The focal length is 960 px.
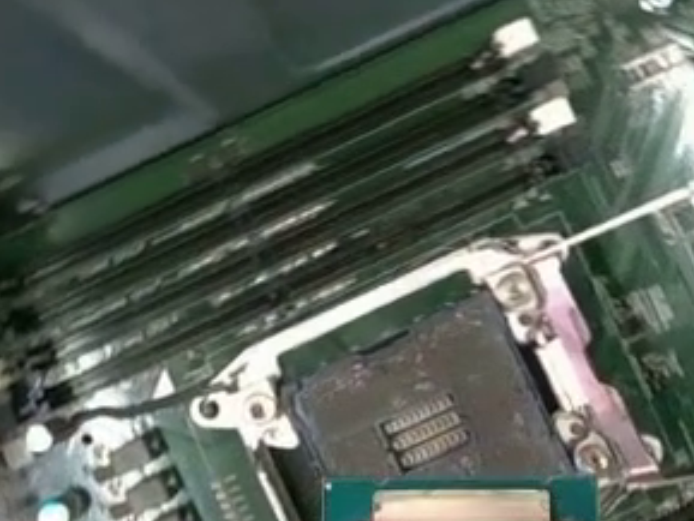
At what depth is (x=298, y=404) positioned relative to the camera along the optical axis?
0.240 meters

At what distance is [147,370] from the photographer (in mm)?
246

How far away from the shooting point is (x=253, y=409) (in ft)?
0.786

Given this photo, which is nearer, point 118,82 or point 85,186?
point 118,82

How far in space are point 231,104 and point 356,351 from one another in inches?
2.68

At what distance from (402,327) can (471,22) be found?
79 millimetres

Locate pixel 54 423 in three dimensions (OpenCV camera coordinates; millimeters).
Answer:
(-74, 41, 246)

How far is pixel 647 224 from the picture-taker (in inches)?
9.32

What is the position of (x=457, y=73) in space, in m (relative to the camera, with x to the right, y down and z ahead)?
(0.028, -0.047, 0.237)

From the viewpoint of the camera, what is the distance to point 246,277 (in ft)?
0.799

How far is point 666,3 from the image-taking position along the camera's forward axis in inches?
9.29

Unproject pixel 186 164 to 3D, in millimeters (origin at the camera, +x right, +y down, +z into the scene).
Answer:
(-41, -25, 247)

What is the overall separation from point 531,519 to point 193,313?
11.8 centimetres

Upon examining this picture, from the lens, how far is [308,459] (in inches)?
9.46

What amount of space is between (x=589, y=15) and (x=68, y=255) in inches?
5.75

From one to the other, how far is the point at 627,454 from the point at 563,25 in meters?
0.108

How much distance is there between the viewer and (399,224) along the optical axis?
0.783 feet

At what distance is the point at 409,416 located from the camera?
238 millimetres

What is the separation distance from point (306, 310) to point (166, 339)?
0.036 metres

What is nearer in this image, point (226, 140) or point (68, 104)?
point (68, 104)
